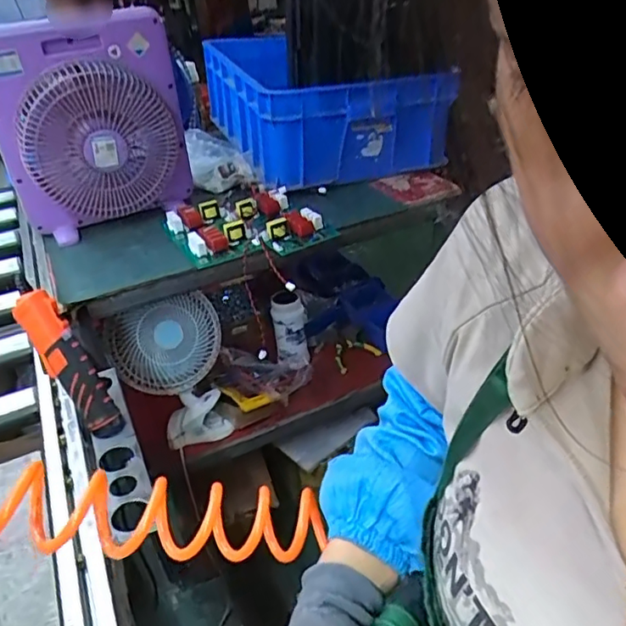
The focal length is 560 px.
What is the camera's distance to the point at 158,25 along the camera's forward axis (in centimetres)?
101.7

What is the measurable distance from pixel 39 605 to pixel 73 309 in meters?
0.458

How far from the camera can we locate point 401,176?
3.825 feet

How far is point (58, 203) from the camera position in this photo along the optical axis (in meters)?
0.965

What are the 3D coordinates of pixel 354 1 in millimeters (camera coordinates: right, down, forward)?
(71, -528, 946)

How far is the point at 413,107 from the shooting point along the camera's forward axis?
112.2cm

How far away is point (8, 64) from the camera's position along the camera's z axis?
85.0 cm

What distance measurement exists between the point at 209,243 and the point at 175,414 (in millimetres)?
403

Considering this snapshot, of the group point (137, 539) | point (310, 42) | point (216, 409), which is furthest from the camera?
point (216, 409)

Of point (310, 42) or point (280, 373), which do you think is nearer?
point (310, 42)

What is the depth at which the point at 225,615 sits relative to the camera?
1.204m

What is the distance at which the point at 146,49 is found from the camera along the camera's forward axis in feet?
3.232

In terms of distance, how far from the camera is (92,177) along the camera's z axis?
37.78 inches

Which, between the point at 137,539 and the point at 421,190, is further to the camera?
the point at 421,190

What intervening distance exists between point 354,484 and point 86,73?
81.1cm

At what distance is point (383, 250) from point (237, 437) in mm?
623

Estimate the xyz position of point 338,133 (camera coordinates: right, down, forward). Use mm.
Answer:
(49, -350, 1088)

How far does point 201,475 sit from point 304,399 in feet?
0.851

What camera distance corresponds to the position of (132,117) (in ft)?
3.165

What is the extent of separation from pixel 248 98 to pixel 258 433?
679 mm

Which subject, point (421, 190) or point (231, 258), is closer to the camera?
point (231, 258)

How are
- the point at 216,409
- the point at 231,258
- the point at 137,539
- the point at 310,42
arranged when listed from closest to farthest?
the point at 137,539 → the point at 231,258 → the point at 310,42 → the point at 216,409

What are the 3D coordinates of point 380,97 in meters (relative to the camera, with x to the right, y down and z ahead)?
(0.131, -0.418, 1.085)
